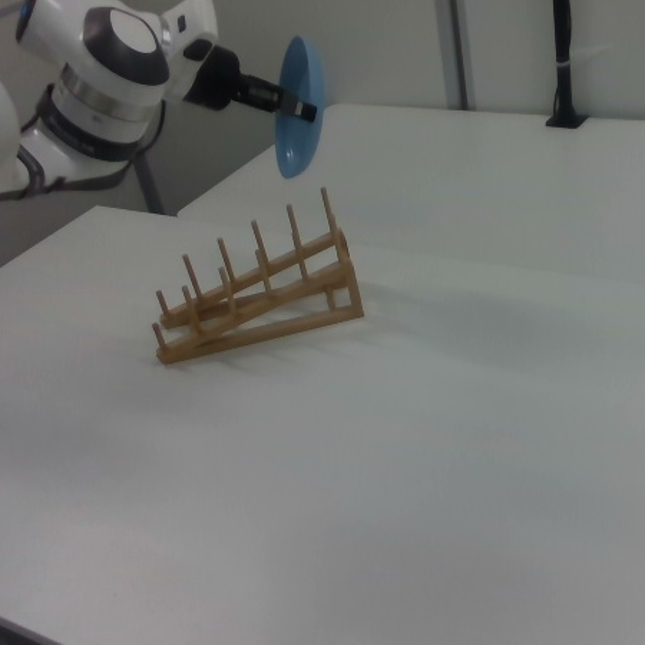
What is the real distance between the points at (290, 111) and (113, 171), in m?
0.245
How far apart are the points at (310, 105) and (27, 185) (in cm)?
40.5
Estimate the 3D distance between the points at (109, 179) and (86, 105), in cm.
9.3
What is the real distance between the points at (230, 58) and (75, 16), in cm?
19.1
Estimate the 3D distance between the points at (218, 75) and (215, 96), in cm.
2.6
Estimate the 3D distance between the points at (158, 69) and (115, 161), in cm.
11.0
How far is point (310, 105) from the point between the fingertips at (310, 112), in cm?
1.5
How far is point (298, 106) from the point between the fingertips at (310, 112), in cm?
3.1
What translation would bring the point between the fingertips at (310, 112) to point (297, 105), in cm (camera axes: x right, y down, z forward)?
-1.2, -0.3, -2.8
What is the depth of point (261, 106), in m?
1.079
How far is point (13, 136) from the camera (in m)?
0.710
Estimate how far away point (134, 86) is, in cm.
86.4
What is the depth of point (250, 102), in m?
1.067
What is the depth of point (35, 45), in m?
0.887
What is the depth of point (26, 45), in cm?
89.6
